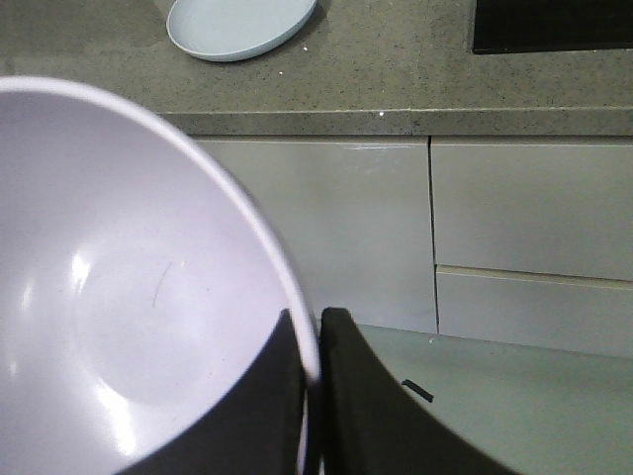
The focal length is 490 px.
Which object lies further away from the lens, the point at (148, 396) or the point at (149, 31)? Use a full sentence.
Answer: Between the point at (148, 396) and the point at (149, 31), the object deeper in the scene is the point at (149, 31).
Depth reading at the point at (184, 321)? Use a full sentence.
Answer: In camera coordinates, the point at (184, 321) has a depth of 0.154 metres.
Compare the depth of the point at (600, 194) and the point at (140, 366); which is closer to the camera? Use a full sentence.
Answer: Between the point at (140, 366) and the point at (600, 194), the nearer to the camera turns out to be the point at (140, 366).
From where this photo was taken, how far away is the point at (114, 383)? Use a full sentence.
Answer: The depth at the point at (114, 383) is 0.159 metres.
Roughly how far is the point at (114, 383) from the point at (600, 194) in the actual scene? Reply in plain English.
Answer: Straight-line distance, the point at (114, 383) to the point at (600, 194): 0.614 metres.
